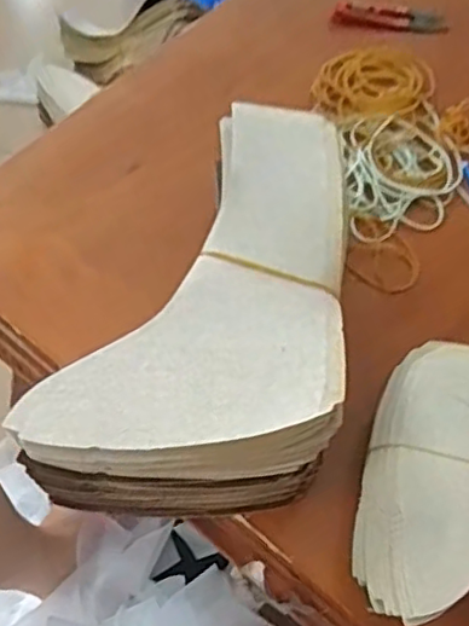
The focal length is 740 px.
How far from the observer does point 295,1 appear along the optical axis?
72.3 cm

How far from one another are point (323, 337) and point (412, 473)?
9.2cm

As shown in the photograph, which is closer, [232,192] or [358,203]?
[232,192]

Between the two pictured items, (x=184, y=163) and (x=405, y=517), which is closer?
(x=405, y=517)

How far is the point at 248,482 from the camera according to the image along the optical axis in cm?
42.4

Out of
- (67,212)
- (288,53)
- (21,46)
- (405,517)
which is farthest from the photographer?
(21,46)

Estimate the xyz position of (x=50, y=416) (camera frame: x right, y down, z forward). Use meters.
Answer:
(-0.101, 0.057, 0.397)

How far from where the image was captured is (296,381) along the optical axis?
15.72 inches

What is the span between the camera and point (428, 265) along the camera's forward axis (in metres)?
0.583

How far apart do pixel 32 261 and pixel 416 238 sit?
294 mm

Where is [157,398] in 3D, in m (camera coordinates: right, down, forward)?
(-0.042, 0.047, 0.398)

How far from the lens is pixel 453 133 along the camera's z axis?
0.655 metres

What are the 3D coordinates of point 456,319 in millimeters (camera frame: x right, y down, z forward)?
(160, 8, 558)

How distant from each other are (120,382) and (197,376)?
0.043 metres

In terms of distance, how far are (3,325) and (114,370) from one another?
0.525 ft

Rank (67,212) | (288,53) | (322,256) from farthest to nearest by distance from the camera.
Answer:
1. (288,53)
2. (67,212)
3. (322,256)

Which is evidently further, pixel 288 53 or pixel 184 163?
pixel 288 53

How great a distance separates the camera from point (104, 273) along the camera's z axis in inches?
23.21

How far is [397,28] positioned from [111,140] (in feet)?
0.918

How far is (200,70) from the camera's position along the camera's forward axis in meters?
0.647

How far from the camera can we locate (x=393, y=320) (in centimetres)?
54.6

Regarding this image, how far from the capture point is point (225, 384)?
1.315 ft

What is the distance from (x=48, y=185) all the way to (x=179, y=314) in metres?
0.223
